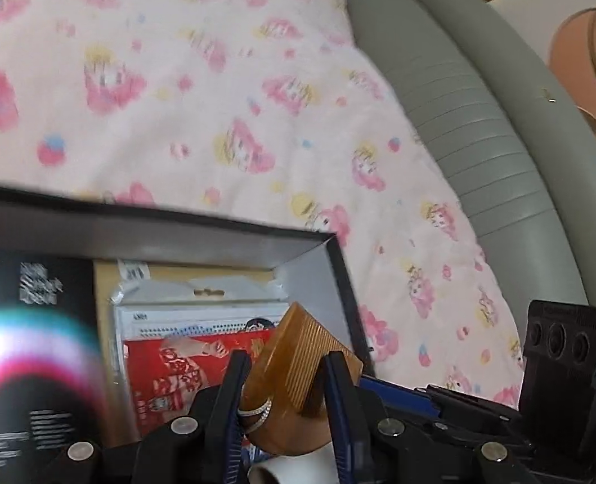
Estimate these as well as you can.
Q1. Could you estimate how far the pink cartoon-print bed cover seen at (116,46) is from the camera? Answer in a sentence.
A1. Looking through the camera, the pink cartoon-print bed cover seen at (116,46) is about 33.2 cm away.

Q2. Depth estimate for the white paper tube seen at (291,479), please. Answer in a sentence.
A2. The photo places the white paper tube seen at (291,479) at a depth of 20.0 cm.

Q3. Let me know the depth of the open black box seen at (4,210). Answer in a sentence.
A3. The range from the camera to the open black box seen at (4,210) is 13.0 cm.

Q4. When you look at this picture and think about how far things are from the camera, which would you say is nearer, the wooden comb seen at (302,350) or the red-and-white flat packet seen at (173,367)? Answer in a sentence.
A4. Of the two, the wooden comb seen at (302,350) and the red-and-white flat packet seen at (173,367), the one nearest the camera is the wooden comb.

Q5. Find the distance between the black printed carton seen at (22,356) and the camera. Answer in a sentence.
A5. The black printed carton seen at (22,356) appears at a camera distance of 14.3 cm.

Q6. I'd like to know how much farther the spot at pixel (358,126) is than the spot at pixel (341,454) from where the camera is. Answer in a sentence.
A6. The depth of the spot at pixel (358,126) exceeds that of the spot at pixel (341,454) by 51.4 cm.

Q7. I wonder if the spot at pixel (307,331) is further away from the camera than the spot at pixel (230,449). Yes or no?
A7. yes

